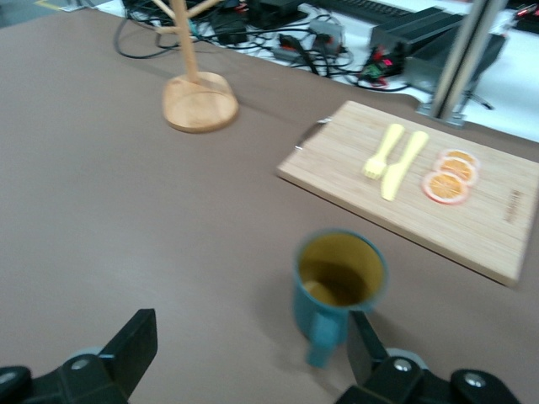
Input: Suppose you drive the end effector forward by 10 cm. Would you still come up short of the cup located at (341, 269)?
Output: Yes.
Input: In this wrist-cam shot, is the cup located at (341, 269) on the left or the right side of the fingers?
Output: Easy: right.
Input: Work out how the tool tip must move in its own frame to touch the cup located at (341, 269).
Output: You'd move 8.5 cm right, 2.4 cm down and 18.9 cm forward.
